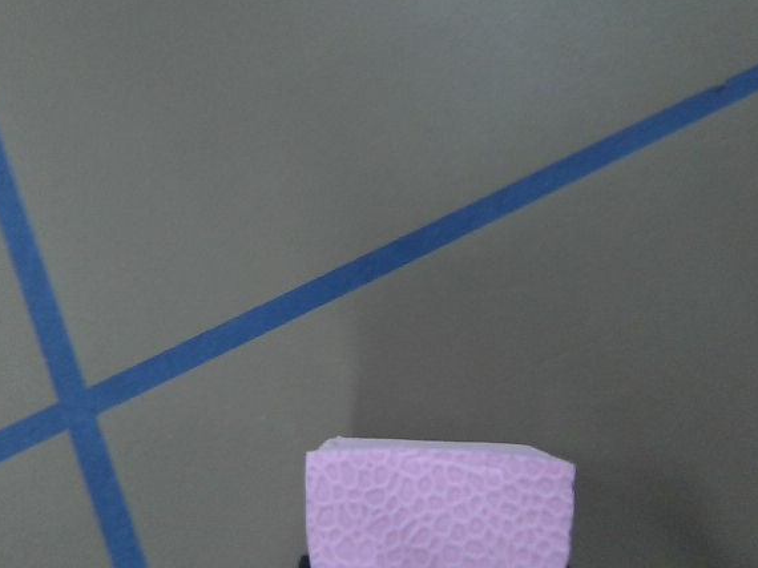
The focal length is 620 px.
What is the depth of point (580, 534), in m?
0.207
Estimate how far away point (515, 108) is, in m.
0.245
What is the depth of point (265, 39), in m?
0.251
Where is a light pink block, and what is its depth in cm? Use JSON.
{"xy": [440, 508], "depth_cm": 15.9}
